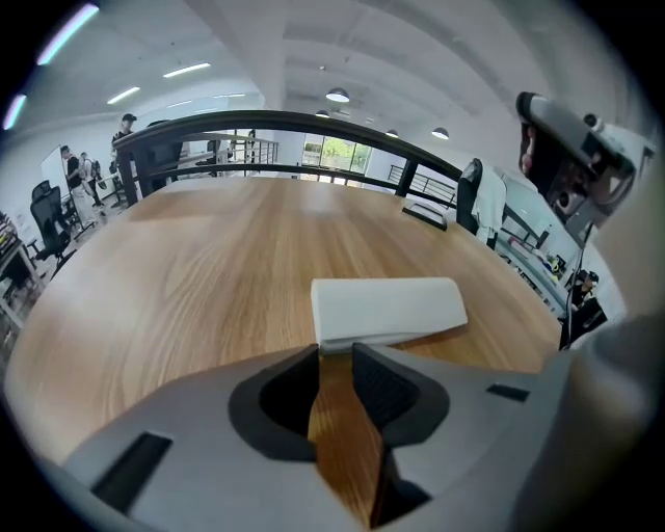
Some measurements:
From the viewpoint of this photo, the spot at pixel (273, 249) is 20 cm away.
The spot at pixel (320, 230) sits 26 cm from the camera.
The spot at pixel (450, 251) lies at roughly 32 cm from the camera.
